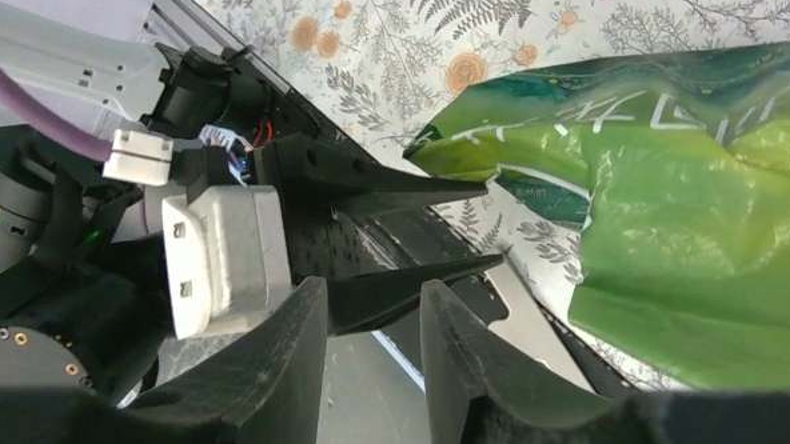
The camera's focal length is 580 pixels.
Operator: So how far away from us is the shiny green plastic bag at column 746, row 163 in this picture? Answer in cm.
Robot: 21.6 centimeters.
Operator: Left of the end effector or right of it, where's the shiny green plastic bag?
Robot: Right.
